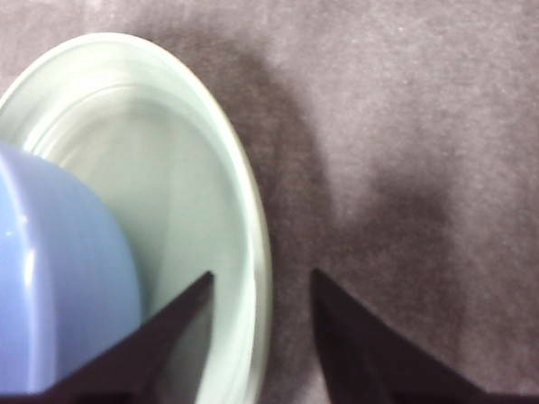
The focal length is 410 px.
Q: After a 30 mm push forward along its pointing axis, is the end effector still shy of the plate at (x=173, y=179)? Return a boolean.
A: true
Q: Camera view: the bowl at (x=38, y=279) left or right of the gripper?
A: left
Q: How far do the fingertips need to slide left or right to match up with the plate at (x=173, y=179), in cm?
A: left 3.5 cm
